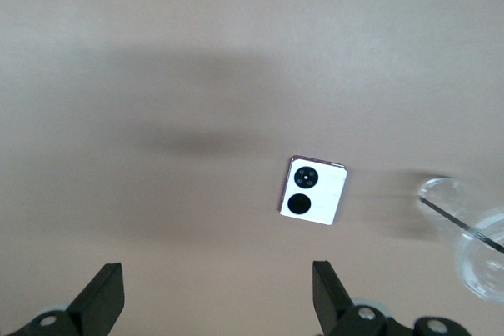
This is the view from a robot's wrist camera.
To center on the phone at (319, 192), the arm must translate right.
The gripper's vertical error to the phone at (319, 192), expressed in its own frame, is 30 mm down.
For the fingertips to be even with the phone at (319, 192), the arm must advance 271 mm.
